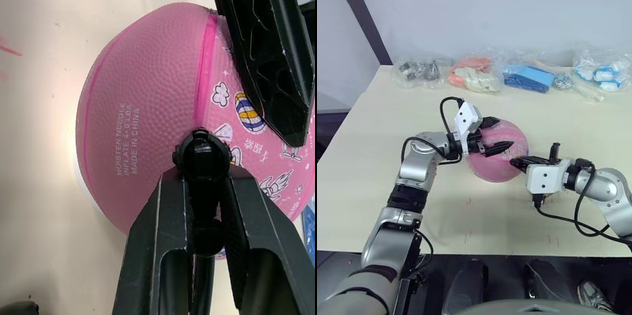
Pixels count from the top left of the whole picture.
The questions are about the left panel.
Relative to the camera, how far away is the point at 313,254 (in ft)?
1.47

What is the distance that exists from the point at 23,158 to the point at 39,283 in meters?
0.09

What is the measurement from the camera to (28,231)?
0.593 feet

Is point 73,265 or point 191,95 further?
point 73,265

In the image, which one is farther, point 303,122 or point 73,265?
point 73,265

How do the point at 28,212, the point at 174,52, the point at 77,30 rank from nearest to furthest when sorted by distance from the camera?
the point at 174,52, the point at 28,212, the point at 77,30

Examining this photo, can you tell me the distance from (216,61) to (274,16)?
0.03 meters

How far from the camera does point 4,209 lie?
17.5 cm

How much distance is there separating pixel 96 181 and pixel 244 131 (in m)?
0.08

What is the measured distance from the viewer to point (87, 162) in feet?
0.45

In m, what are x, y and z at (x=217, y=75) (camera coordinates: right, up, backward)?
(0.024, 0.033, -0.100)

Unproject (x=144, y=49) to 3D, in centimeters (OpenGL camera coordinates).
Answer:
(-0.5, 4.7, -11.2)

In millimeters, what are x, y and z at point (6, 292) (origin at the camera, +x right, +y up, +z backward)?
(-92, -83, -164)

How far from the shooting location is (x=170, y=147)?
102 mm

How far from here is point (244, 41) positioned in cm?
9.7

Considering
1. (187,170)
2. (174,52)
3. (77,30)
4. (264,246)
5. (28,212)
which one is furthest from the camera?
(77,30)

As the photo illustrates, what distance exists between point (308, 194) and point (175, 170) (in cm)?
8.1

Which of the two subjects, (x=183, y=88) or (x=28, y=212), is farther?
(x=28, y=212)

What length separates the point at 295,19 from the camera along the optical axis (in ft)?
0.29

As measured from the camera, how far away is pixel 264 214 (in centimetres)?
6.5

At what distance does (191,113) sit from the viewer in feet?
0.32

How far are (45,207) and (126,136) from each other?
4.50 inches

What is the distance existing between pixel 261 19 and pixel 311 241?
0.49m
